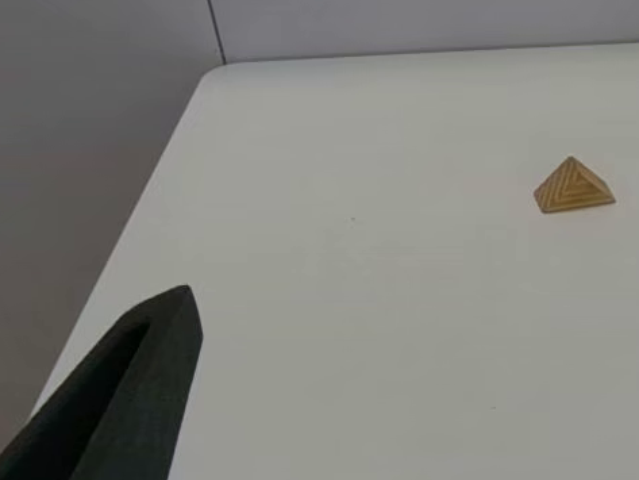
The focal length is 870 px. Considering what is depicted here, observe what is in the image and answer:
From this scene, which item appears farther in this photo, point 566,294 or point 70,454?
point 566,294

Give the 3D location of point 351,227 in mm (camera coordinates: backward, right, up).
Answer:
(-559, 22, 7)

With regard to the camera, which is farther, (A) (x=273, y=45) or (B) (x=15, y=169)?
(B) (x=15, y=169)

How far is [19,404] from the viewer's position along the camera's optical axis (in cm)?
113.6

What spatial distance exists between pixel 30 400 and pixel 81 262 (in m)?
0.267

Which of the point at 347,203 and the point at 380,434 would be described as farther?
the point at 347,203

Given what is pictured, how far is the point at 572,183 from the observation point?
54.1 centimetres

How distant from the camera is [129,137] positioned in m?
0.850

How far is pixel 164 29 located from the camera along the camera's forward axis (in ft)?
2.560

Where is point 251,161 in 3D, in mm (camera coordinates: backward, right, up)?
(-643, -44, 53)

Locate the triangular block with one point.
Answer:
[573, 185]

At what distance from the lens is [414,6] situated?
730 mm

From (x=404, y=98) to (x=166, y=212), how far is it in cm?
20.6

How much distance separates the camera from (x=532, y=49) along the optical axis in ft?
2.376

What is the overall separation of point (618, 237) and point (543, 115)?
15.5 cm

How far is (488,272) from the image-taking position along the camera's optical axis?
50.2 centimetres

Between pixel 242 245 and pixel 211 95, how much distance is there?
0.214 metres

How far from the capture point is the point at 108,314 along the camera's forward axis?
0.523 meters
